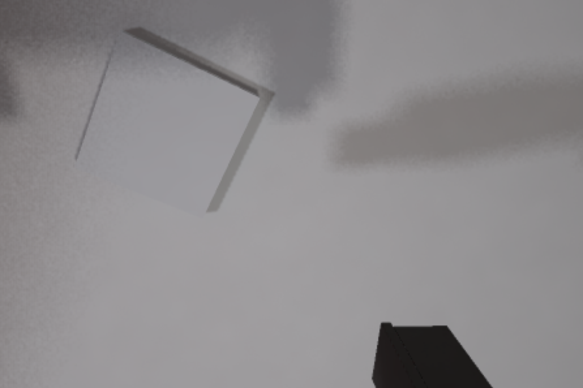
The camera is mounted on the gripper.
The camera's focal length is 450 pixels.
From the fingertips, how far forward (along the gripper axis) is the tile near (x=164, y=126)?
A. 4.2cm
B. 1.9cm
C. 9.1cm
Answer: C
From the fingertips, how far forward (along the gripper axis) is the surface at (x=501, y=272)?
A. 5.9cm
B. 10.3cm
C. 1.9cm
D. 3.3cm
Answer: B
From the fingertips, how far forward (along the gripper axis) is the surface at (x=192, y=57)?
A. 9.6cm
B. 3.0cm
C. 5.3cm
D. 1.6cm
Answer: A
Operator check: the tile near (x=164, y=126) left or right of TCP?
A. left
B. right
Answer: A
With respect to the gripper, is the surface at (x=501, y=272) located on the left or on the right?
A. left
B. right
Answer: B
